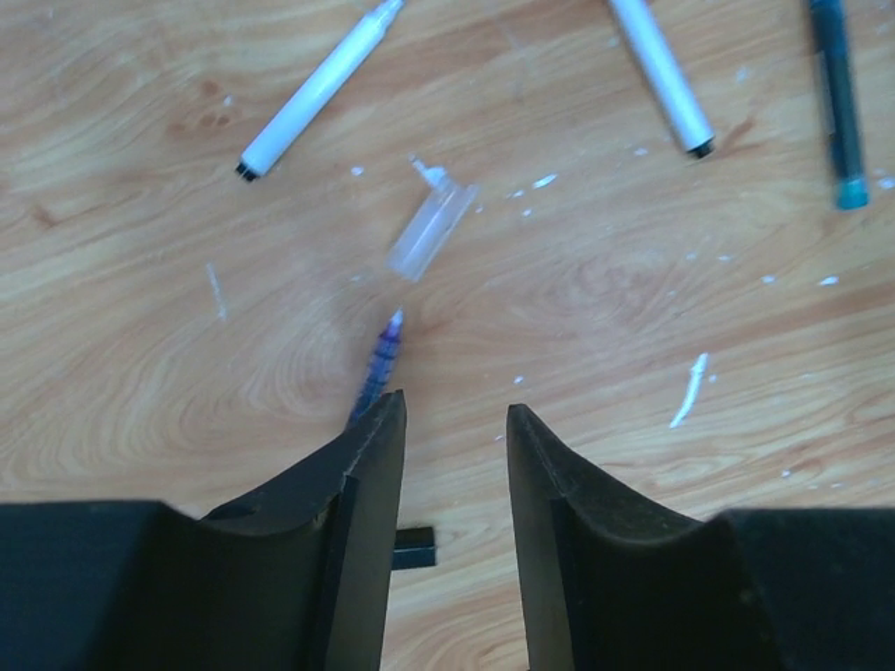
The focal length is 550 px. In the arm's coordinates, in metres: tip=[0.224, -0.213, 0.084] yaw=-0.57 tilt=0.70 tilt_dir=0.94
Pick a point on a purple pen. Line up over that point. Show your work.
Purple pen: pixel (375, 366)
Going straight down, the gripper lands at: (446, 356)
Gap right in the picture ≈ -0.028 m
Gap up in the picture ≈ -0.004 m
Picture right, in the arm's axes = (cos(yaw), sin(yaw)) = (cos(-0.57), sin(-0.57)) = (0.842, -0.540)
Picture up, in the arm's axes = (-sin(yaw), cos(yaw)) = (0.540, 0.842)
Move = gap right × picture right + gap up × picture up = -0.028 × (0.842, -0.540) + (-0.004) × (0.540, 0.842) = (-0.026, 0.012) m
Target = tip + move = (0.224, -0.213) + (-0.026, 0.012) = (0.198, -0.201) m
Length of the move = √((-0.026)² + 0.012²) = 0.029 m
Lined up before moving (within 0.02 m)? 0.029 ≥ 0.02, so no
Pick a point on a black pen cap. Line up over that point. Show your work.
Black pen cap: pixel (839, 105)
Going straight down, the gripper lands at: (446, 356)
Gap right in the picture ≈ 0.144 m
Gap up in the picture ≈ 0.098 m
Picture right, in the arm's axes = (cos(yaw), sin(yaw)) = (cos(-0.57), sin(-0.57)) = (0.842, -0.540)
Picture up, in the arm's axes = (-sin(yaw), cos(yaw)) = (0.540, 0.842)
Move = gap right × picture right + gap up × picture up = 0.144 × (0.842, -0.540) + 0.098 × (0.540, 0.842) = (0.174, 0.005) m
Target = tip + move = (0.224, -0.213) + (0.174, 0.005) = (0.398, -0.208) m
Length of the move = √(0.174² + 0.005²) = 0.174 m
Lined up before moving (within 0.02 m)? 0.174 ≥ 0.02, so no
